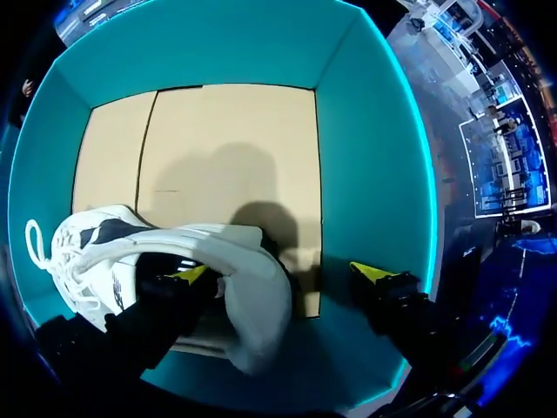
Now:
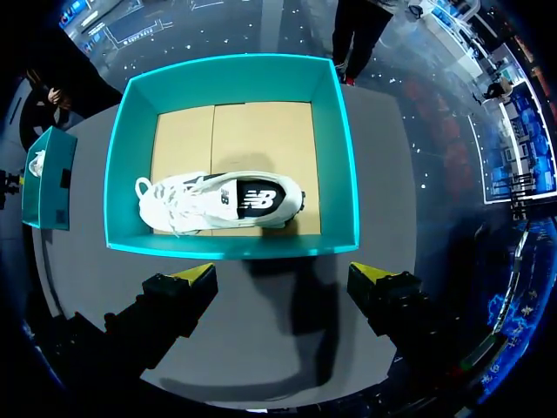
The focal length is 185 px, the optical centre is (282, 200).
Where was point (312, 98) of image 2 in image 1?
[318, 82]
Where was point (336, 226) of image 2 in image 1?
[356, 333]
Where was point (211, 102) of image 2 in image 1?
[154, 86]
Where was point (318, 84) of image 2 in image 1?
[332, 56]
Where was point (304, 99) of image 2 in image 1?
[304, 84]
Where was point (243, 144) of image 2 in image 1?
[189, 158]
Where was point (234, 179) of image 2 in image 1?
[134, 257]
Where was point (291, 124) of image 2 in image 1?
[280, 124]
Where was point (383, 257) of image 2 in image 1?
hidden
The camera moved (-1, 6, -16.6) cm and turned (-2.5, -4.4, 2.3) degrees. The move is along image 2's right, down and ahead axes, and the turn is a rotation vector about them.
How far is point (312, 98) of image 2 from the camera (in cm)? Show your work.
Match in image 1: (318, 82)
Lens distortion: too large to triangulate
Depth by eye ~ 35.2 cm
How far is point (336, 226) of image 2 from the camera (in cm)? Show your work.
Match in image 1: (356, 333)
Lens distortion: too large to triangulate
Depth by eye ~ 27.9 cm
